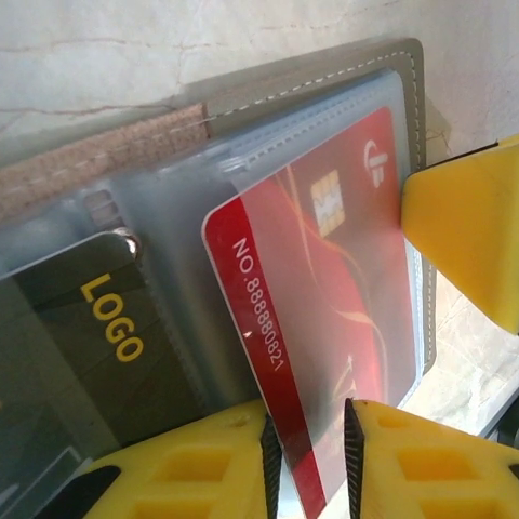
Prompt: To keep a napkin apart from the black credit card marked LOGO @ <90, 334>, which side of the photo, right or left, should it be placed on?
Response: right

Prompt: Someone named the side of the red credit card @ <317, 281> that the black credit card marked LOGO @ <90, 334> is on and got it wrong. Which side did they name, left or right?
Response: right

